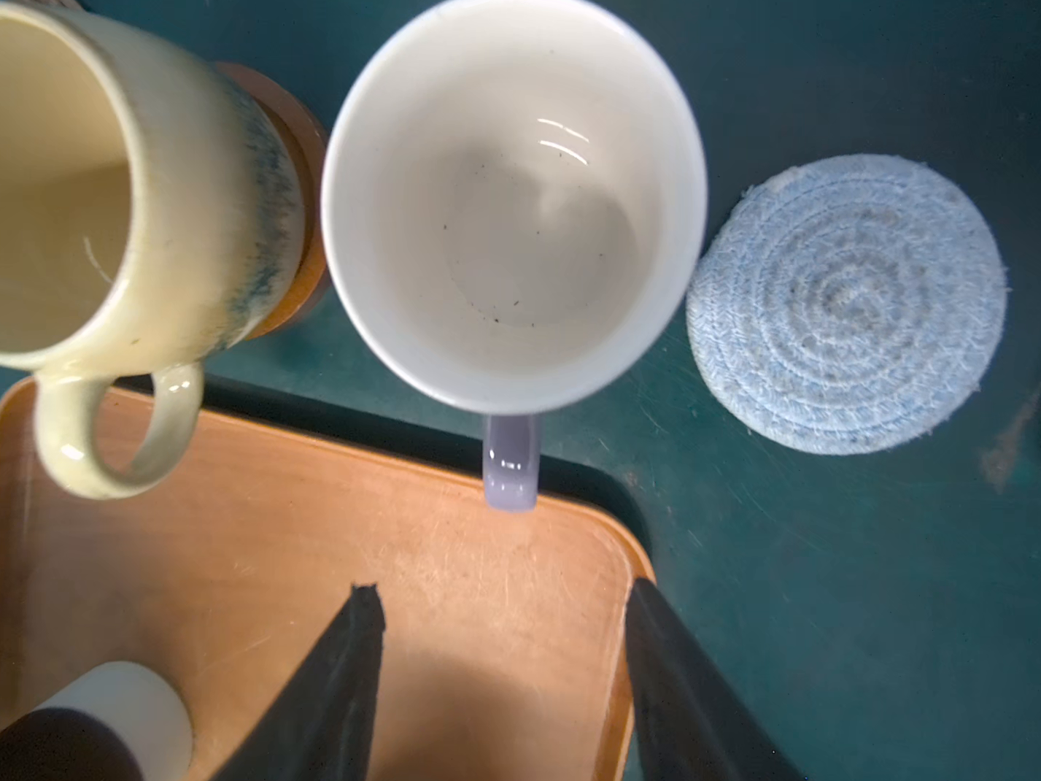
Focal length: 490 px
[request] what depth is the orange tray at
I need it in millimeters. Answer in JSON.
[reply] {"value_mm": 231}
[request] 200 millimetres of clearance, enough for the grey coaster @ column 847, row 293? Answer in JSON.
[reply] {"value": true}
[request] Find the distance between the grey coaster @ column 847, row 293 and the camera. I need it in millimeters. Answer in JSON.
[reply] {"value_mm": 186}
